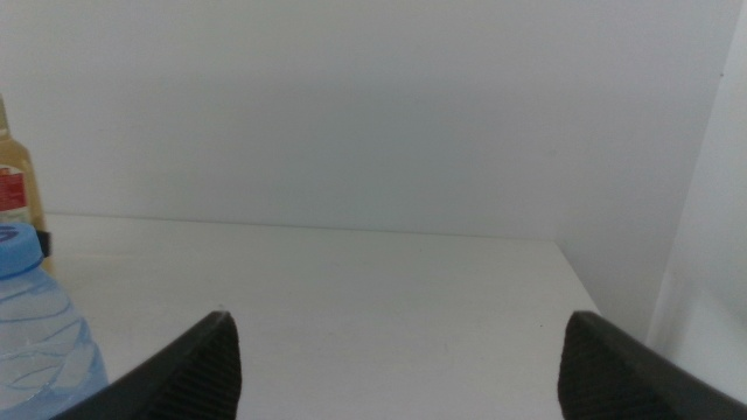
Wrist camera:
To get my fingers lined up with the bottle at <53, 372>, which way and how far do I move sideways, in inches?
5.9 inches to the left
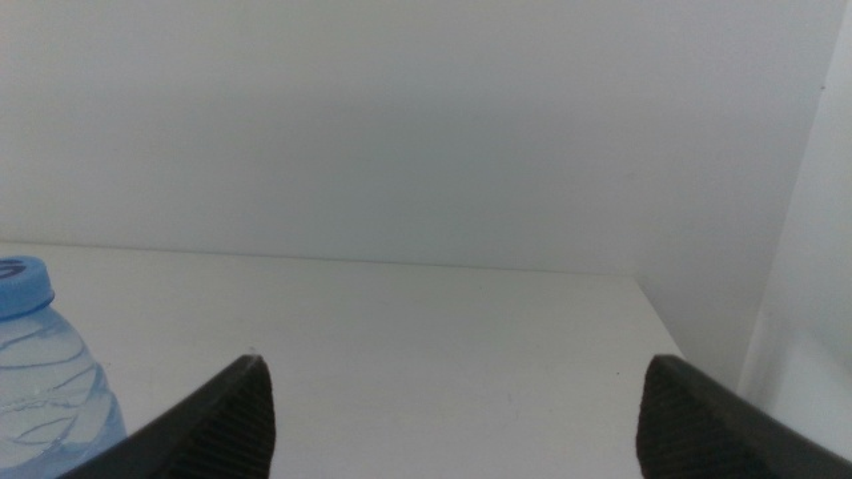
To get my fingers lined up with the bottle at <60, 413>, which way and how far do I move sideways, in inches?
5.8 inches to the left
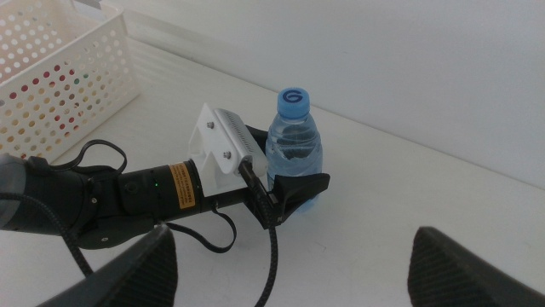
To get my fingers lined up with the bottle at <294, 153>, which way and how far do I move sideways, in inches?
0.6 inches to the right
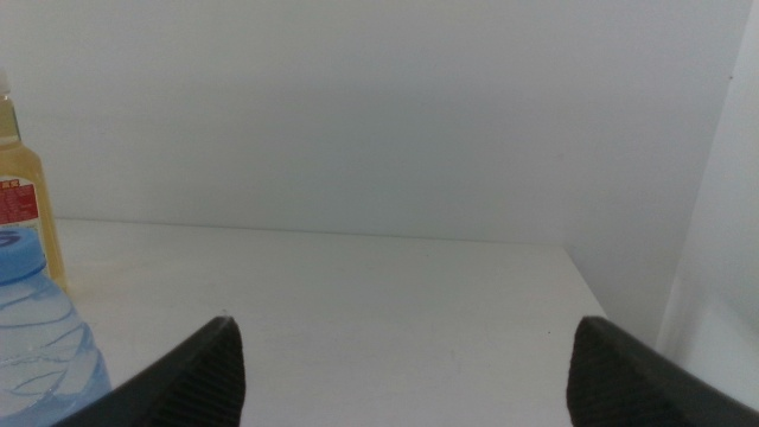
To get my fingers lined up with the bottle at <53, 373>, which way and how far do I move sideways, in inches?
5.8 inches to the left
